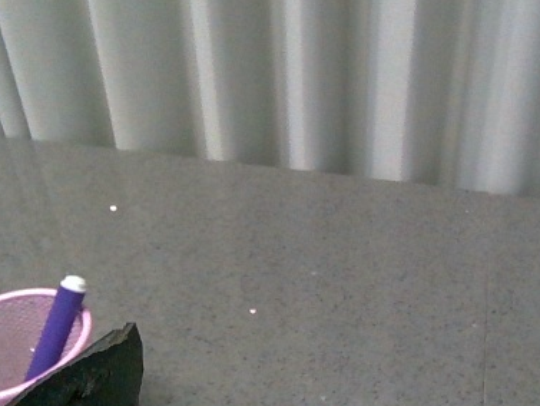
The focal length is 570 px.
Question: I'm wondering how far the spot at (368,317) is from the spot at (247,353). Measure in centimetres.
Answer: 10.5 cm

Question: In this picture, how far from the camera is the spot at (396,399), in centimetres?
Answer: 39.1 cm

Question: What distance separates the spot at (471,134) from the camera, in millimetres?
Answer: 658 mm

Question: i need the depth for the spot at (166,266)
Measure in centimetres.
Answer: 55.4 cm

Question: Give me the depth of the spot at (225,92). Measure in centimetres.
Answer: 72.5 cm

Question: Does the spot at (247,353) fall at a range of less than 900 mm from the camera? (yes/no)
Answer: yes

